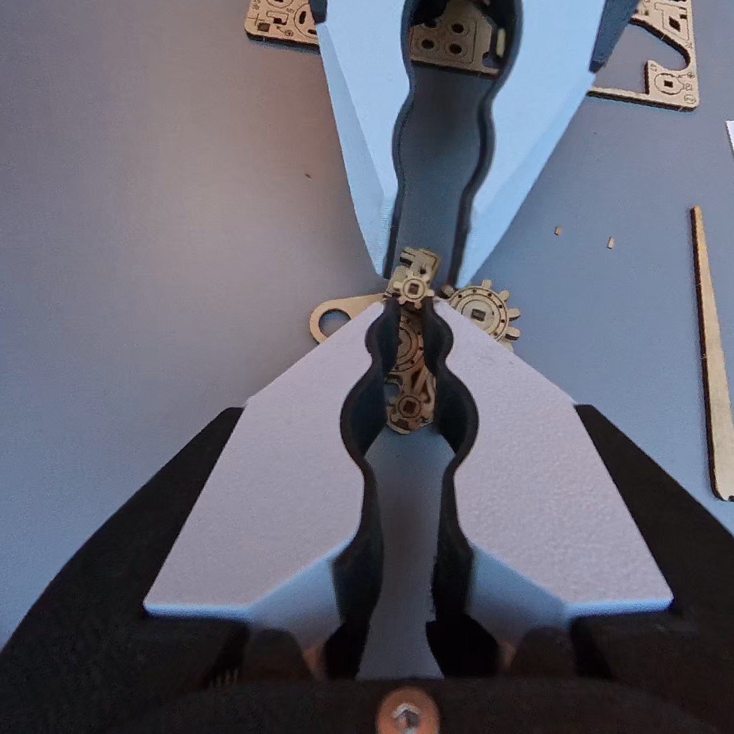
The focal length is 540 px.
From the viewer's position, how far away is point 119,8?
209 millimetres

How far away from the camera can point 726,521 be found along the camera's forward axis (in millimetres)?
154

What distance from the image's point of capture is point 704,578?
0.209ft

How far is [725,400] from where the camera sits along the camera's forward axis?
6.37 inches

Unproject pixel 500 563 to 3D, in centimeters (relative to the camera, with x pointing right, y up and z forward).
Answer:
(1.8, -2.5, 6.8)

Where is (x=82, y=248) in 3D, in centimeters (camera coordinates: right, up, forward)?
(-8.9, 3.8, 18.0)

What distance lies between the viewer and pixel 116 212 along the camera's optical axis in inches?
7.23

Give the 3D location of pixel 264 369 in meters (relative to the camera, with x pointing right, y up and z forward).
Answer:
(-0.030, 0.000, 0.168)

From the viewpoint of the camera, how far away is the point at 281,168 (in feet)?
0.62

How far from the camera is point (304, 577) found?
6.9 cm

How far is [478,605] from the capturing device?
72 mm

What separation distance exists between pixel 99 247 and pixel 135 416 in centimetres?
5.8

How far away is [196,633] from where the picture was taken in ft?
0.21

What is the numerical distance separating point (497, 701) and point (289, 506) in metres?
0.04
